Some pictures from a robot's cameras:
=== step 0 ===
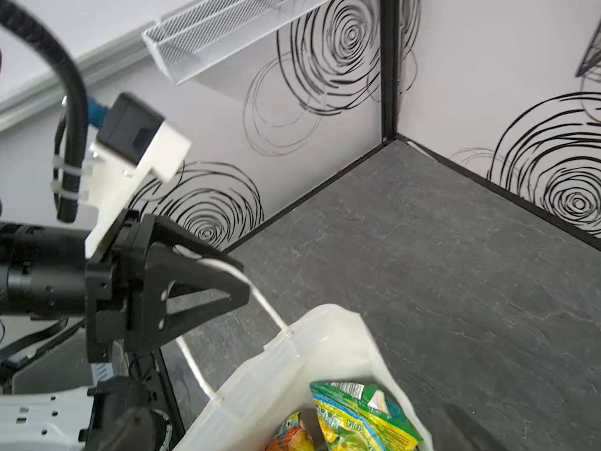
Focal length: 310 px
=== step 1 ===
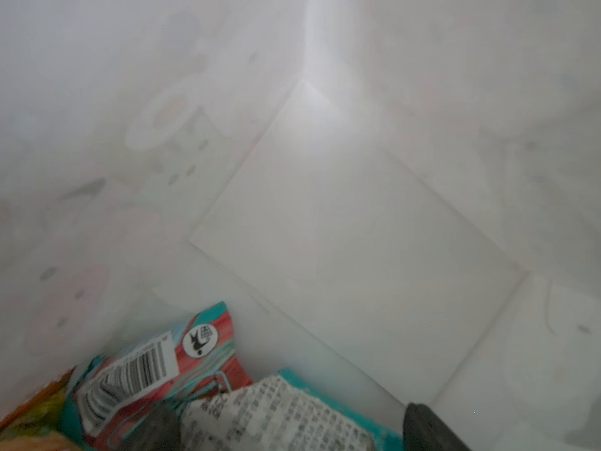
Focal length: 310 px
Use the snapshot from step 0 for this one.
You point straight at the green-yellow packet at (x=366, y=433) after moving 74 mm right and 212 mm down.
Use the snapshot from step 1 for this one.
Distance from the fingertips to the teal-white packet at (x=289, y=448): 8 mm.
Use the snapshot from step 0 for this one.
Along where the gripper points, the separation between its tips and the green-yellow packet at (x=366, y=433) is 139 mm.
